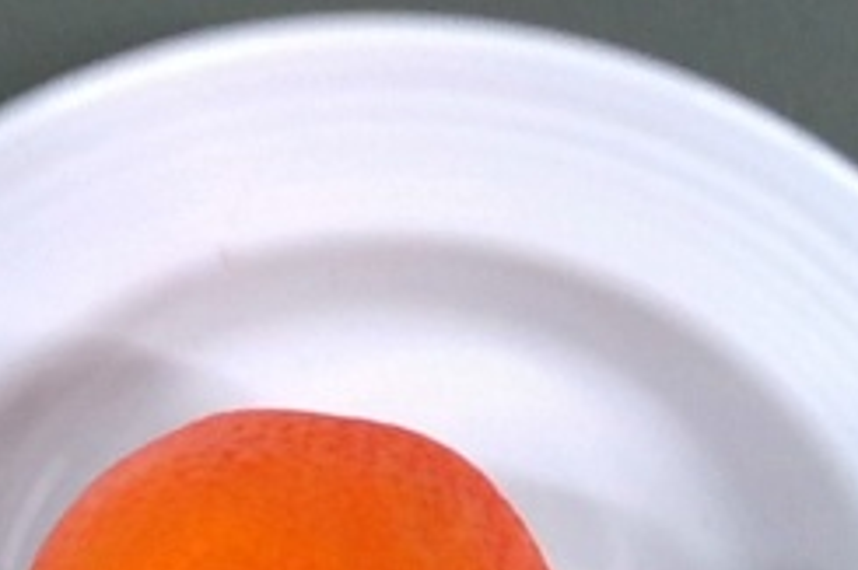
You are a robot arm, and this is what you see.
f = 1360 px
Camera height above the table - 8.4 inches.
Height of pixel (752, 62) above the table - 0.0 inches.
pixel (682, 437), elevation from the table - 0.6 inches.
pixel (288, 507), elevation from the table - 3.3 inches.
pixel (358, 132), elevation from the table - 1.1 inches.
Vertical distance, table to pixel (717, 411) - 0.8 inches.
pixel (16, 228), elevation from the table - 1.1 inches.
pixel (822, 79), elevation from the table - 0.0 inches.
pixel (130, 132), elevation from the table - 1.1 inches.
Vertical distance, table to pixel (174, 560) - 3.6 inches.
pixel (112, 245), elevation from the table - 1.0 inches.
